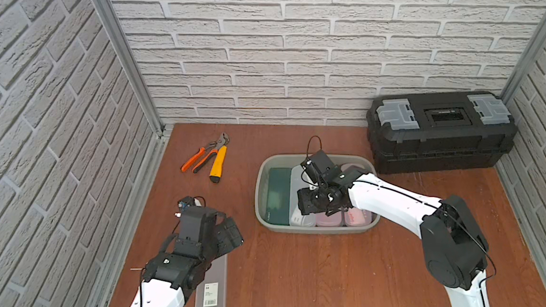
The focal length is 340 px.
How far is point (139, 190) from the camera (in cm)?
111.6
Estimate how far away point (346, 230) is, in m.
0.949
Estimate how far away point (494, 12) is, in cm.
94.4
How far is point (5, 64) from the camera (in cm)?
62.0
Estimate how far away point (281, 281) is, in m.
0.894
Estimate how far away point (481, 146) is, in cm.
101.6
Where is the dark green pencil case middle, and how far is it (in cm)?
(278, 205), 100.2 cm
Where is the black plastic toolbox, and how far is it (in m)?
(439, 132), 0.999 m
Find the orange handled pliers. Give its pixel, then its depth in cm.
(197, 160), 112.6 cm
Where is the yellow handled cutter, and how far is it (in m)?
(215, 174), 1.090 m
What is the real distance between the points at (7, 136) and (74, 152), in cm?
19.0
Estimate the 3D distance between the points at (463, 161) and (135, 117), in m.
1.045
